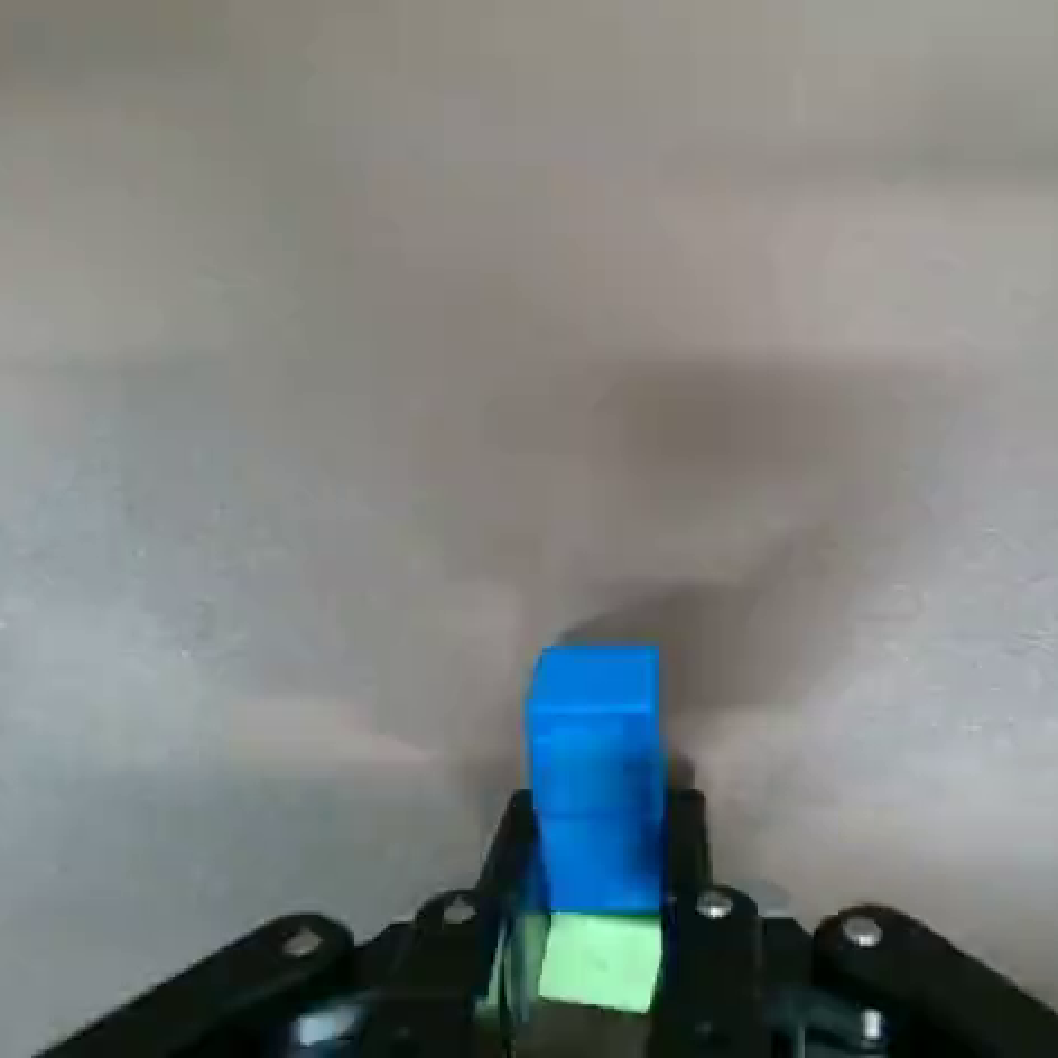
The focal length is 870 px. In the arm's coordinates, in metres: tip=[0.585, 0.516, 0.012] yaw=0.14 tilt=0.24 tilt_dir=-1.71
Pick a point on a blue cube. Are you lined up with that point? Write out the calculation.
Blue cube: pixel (592, 754)
Going straight down, the gripper lands at: (614, 827)
Offset right in the picture ≈ -0.001 m
Offset up in the picture ≈ 0.028 m
Picture right, in the arm's axes = (cos(yaw), sin(yaw)) = (cos(0.14), sin(0.14)) = (0.990, 0.140)
Picture up, in the arm's axes = (-sin(yaw), cos(yaw)) = (-0.140, 0.990)
Move = offset right * picture right + offset up * picture up = -0.001 * (0.990, 0.140) + 0.028 * (-0.140, 0.990) = (-0.005, 0.028) m
Goal = tip + move = (0.585, 0.516) + (-0.005, 0.028) = (0.580, 0.544) m
Length of the move = sqrt((-0.005)^2 + 0.028^2) = 0.028 m
Lined up (within 0.02 m)? 0.028 >= 0.02, so no
